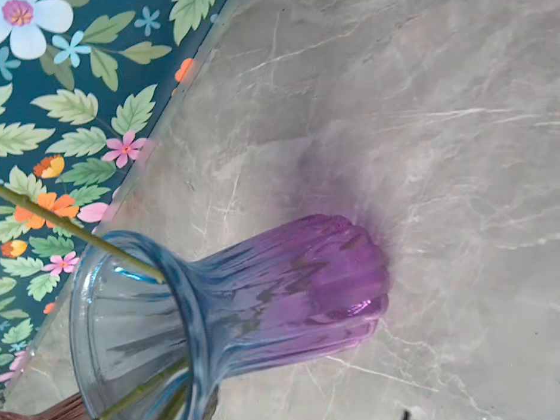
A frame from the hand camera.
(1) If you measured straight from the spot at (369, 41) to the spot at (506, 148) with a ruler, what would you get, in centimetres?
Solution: Estimated: 13.6 cm.
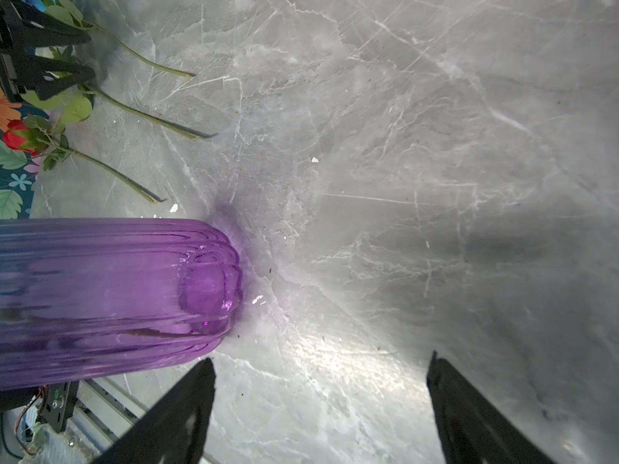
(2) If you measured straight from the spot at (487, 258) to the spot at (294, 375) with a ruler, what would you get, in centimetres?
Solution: Estimated: 14.2 cm.
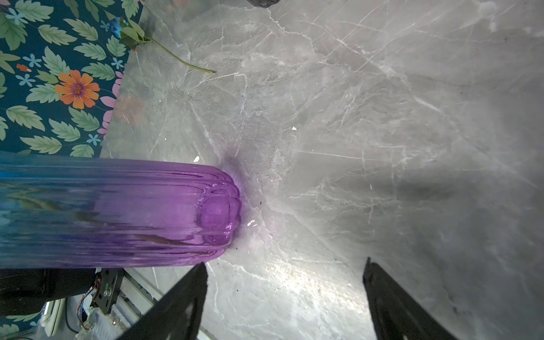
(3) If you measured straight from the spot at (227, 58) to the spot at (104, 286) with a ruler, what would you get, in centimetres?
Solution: Estimated: 44.1 cm.
